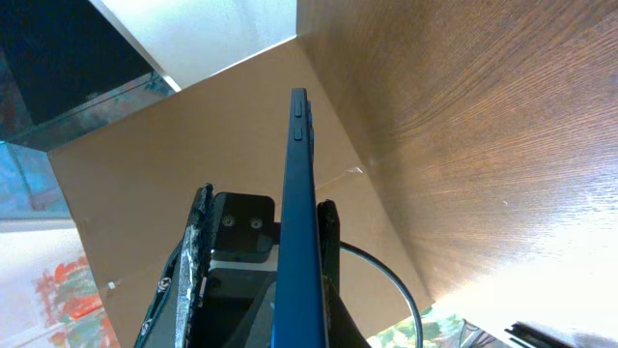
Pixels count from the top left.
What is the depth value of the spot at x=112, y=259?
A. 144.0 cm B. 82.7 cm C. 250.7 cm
B

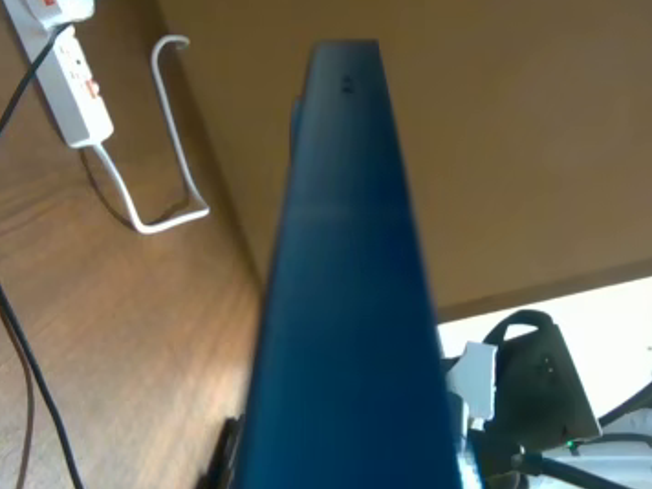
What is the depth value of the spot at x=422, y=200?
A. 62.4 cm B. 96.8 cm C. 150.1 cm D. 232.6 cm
B

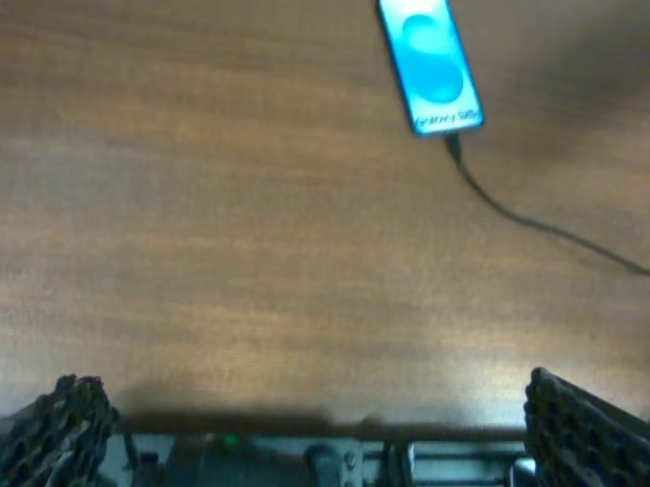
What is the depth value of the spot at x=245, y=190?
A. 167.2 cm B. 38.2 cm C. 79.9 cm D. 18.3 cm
B

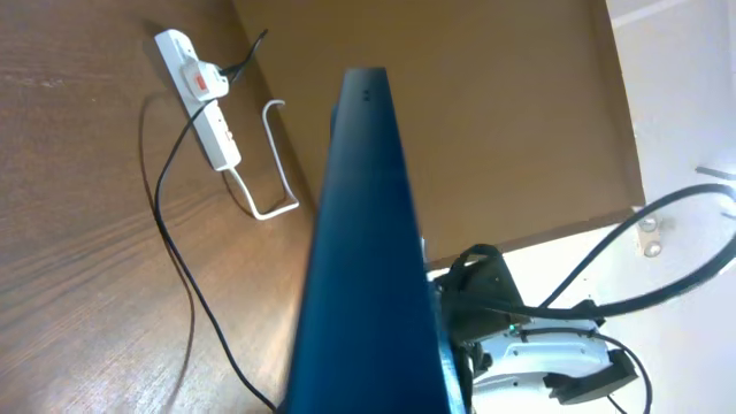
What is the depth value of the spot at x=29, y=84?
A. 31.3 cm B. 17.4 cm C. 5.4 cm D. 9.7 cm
A

